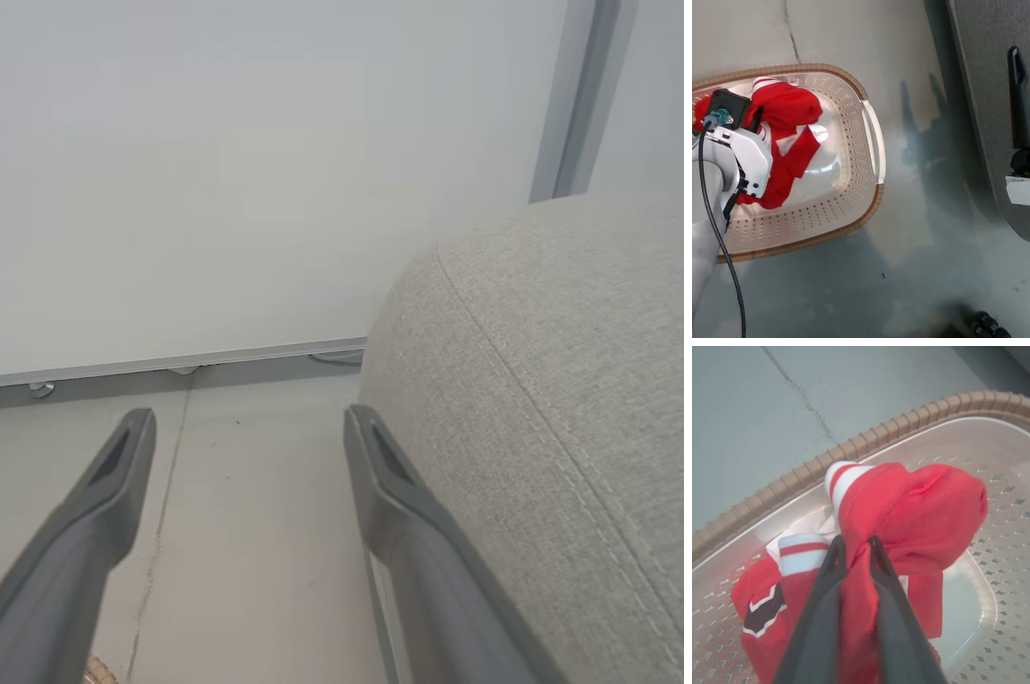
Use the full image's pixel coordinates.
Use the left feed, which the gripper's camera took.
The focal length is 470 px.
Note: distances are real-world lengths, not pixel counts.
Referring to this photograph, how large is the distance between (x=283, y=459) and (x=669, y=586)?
0.508m

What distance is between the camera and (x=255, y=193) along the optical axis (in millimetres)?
553

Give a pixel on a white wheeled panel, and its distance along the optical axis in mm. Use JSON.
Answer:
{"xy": [109, 189], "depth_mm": 513}

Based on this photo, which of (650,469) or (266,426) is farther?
(266,426)

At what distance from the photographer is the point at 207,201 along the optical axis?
0.545 metres

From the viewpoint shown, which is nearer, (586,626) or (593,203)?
(586,626)

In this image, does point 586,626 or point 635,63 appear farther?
point 635,63

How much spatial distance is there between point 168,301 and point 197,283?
50mm

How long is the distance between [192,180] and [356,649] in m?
0.520

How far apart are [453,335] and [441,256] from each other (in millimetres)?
79

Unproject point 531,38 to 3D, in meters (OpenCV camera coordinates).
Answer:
(0.185, -0.304, 0.527)

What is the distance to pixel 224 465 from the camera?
1.941 ft

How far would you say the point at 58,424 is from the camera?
64.9 centimetres

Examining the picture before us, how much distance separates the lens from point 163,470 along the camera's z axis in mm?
578

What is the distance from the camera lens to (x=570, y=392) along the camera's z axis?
18.8 centimetres

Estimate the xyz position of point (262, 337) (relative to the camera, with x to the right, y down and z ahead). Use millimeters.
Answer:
(-115, -7, 667)

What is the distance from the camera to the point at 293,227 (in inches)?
23.03

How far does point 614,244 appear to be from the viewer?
0.828ft
